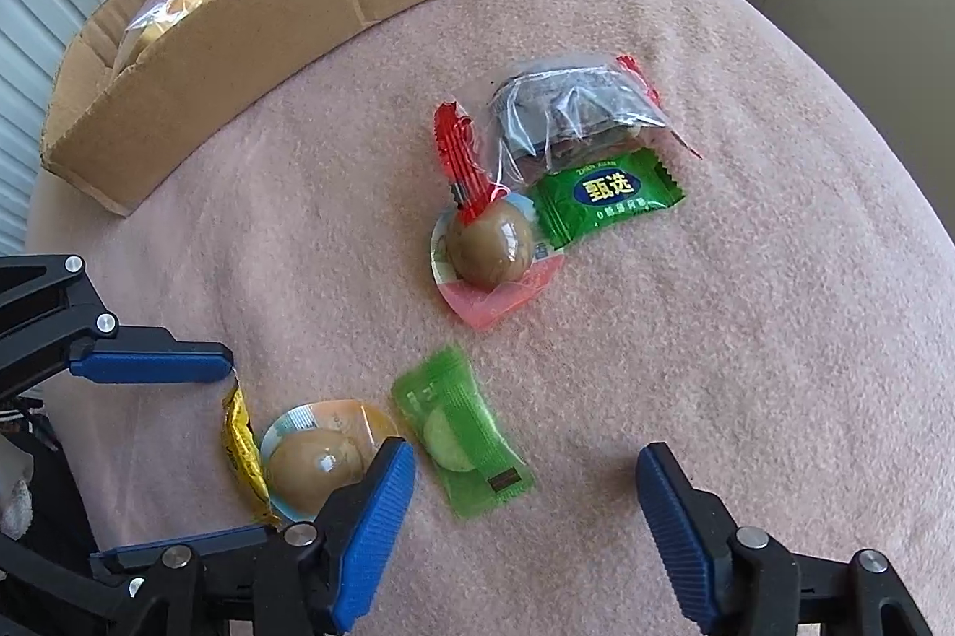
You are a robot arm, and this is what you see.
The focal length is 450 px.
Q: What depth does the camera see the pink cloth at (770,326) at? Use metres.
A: 0.126
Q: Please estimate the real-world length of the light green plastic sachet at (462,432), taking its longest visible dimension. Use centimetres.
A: 4.7
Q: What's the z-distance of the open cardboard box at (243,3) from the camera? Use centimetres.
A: 10.3
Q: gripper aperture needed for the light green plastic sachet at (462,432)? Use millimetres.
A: 22
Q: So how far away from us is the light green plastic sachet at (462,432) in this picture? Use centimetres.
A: 12.0
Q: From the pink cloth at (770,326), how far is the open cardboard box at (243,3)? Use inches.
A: 8.5
